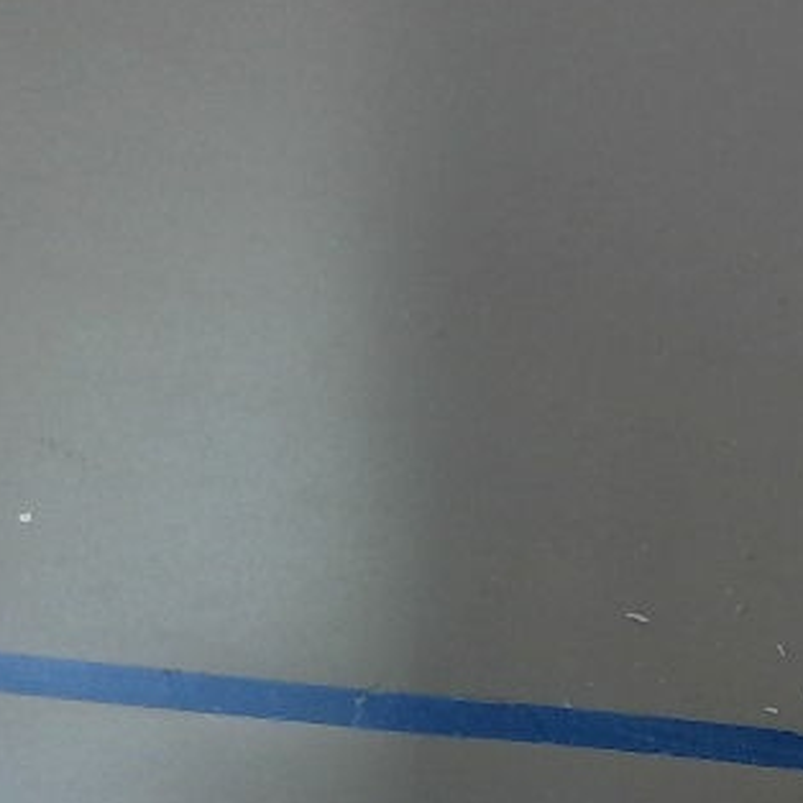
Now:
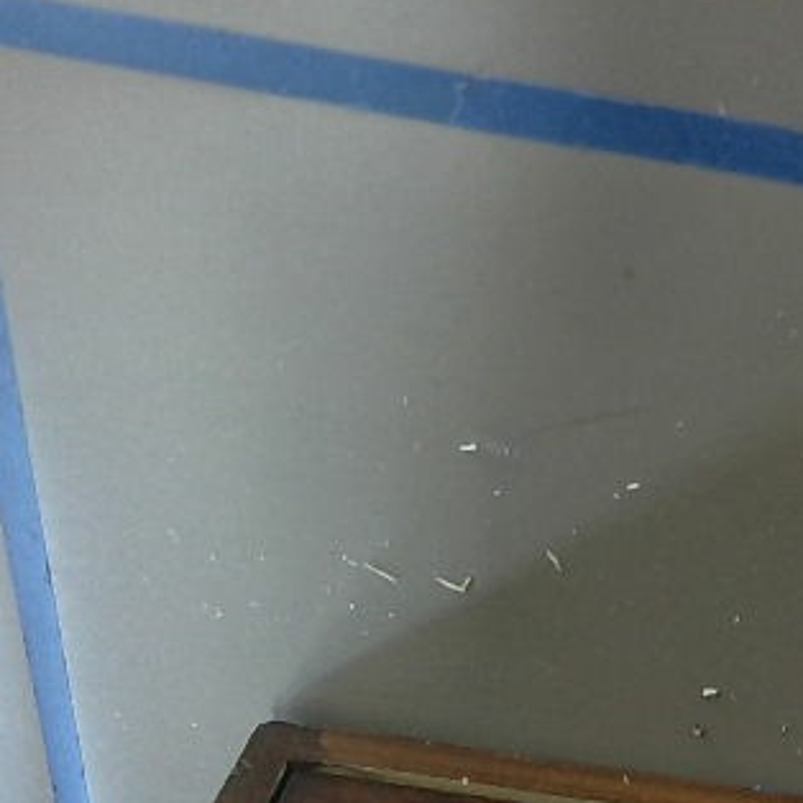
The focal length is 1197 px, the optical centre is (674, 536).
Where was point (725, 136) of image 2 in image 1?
[572, 722]
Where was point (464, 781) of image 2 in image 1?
out of view
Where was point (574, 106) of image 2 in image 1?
[451, 708]
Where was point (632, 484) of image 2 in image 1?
out of view
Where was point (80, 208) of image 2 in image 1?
out of view
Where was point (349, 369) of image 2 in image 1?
out of view
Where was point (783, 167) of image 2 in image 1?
[621, 741]
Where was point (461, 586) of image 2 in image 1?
out of view
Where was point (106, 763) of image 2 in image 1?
out of view
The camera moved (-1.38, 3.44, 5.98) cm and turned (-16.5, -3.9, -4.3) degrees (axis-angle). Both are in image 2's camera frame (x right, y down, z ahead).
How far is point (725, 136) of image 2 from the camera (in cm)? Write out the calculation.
In image 1: (572, 722)
Lens distortion: small
Corrected for the turn = (572, 722) rotated by (16.5, 3.9, 4.3) degrees = (654, 370)
Shift in y = 370 − 136 = 234 px
Pixels from centre = 370 − 536 = -166 px
Depth = (focal length × move down − pixels from centre × move ahead) / shift = (1197 × 3.44 − (-166) × 5.98) / 234 = (4117.68 − (-992.68)) / 234 = 5110.36 / 234 = 21.8 cm
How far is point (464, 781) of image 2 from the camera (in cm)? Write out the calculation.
In image 1: out of view, so can't triangulate
Estimated depth ≈ 29.8 cm
